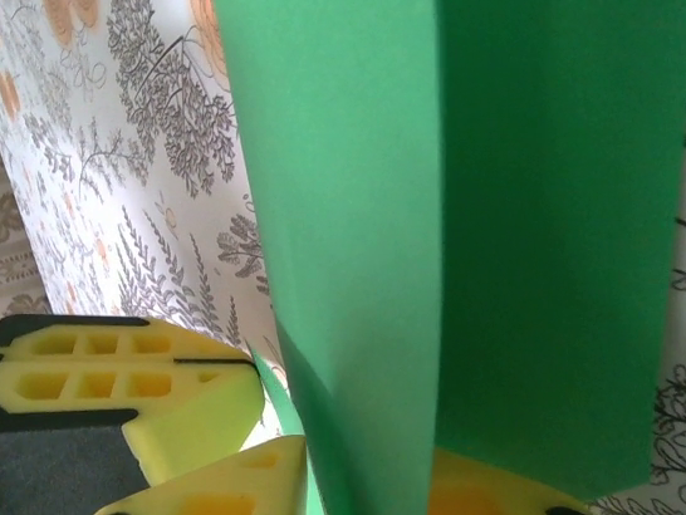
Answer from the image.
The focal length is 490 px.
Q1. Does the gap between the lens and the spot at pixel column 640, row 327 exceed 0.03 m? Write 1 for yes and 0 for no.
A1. 1

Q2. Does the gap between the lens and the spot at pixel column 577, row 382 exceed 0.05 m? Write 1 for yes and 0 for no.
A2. 1

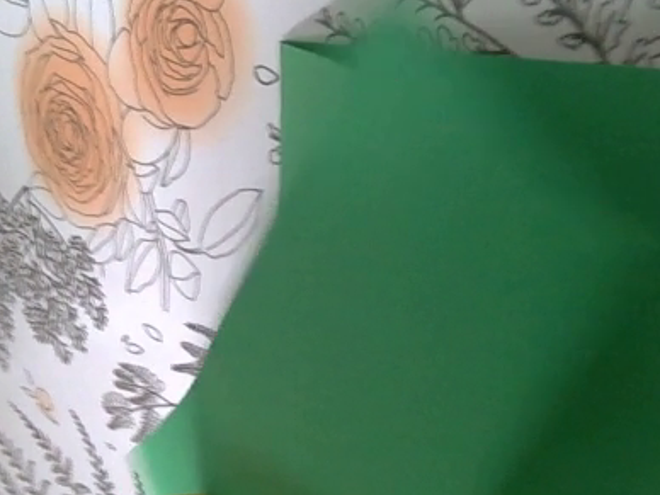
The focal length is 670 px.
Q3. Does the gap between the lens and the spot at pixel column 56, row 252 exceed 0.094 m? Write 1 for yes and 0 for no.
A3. 1

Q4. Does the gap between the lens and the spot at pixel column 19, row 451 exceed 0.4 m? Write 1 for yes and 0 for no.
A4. 0

